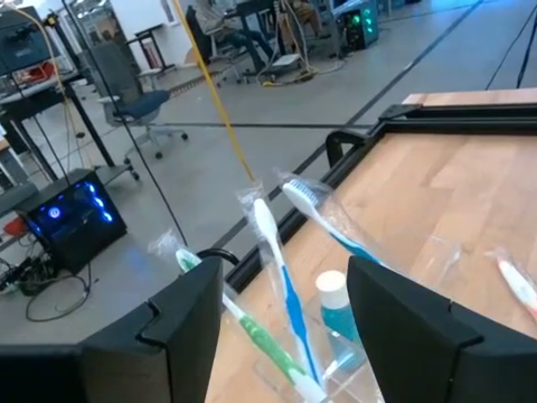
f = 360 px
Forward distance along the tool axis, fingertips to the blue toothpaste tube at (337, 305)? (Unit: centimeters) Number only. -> 13.0
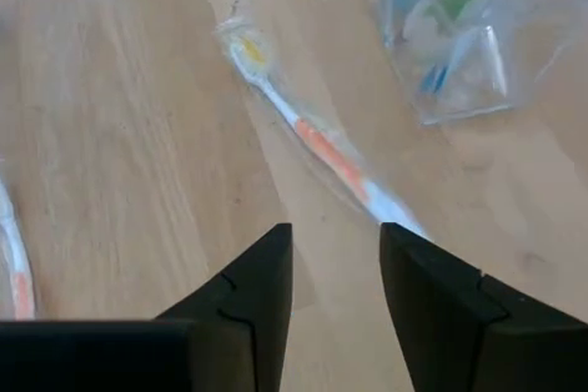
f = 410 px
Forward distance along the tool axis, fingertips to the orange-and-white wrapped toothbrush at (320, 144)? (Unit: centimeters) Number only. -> 11.5
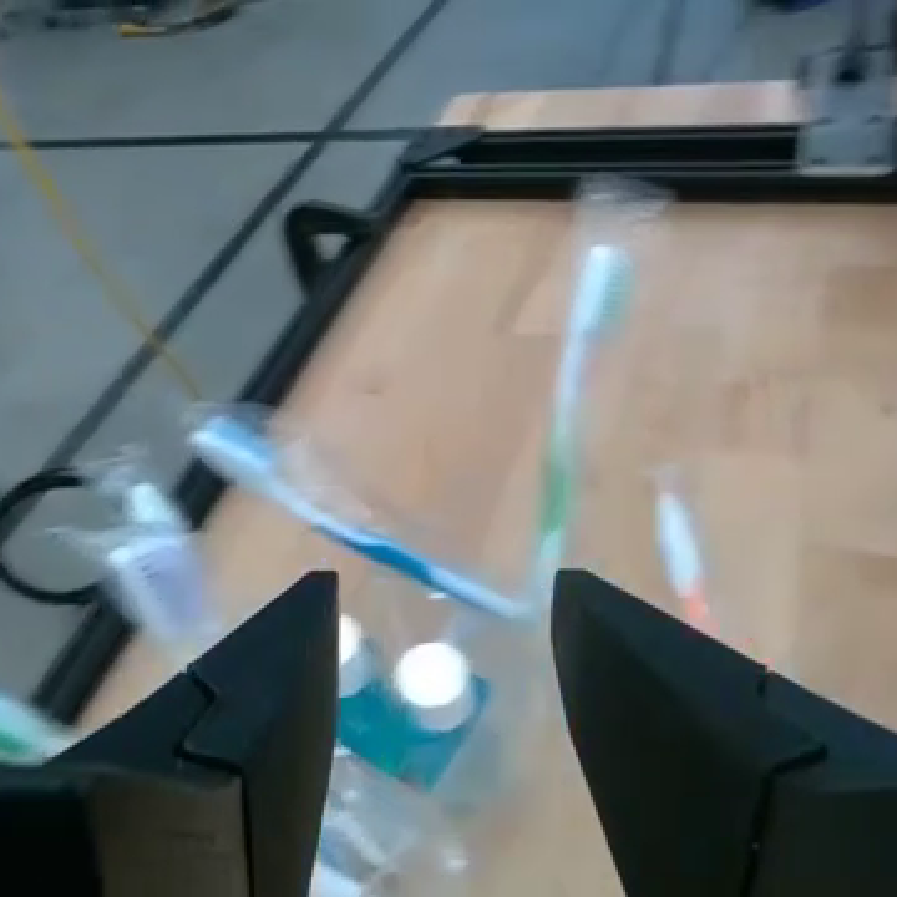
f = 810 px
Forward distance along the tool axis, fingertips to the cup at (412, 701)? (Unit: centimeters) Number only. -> 11.5
